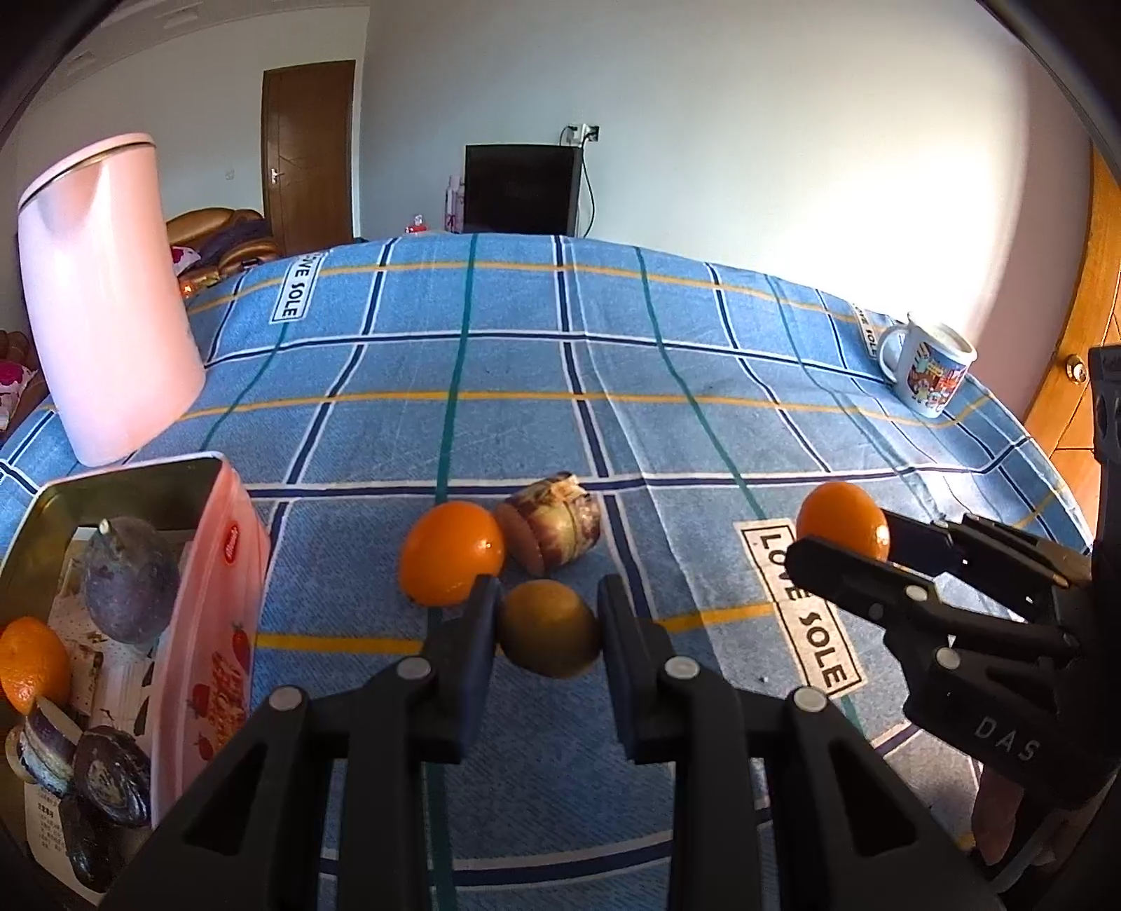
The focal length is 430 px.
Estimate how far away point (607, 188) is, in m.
1.344
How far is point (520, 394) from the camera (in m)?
0.258
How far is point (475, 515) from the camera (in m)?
0.148
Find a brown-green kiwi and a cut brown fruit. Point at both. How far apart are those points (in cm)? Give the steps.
Brown-green kiwi: at (552, 636), depth: about 9.9 cm
Cut brown fruit: at (553, 528), depth: about 14.9 cm
Difference in the image plane: about 2.1 cm
Depth difference = 14.9 - 9.9 = 5.0 cm
Straight-line distance = sqrt(difference in the image plane^2 + depth difference^2) = sqrt(2.1^2 + 5.0^2) = 5.4 cm
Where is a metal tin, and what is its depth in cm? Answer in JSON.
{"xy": [224, 533], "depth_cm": 11.8}
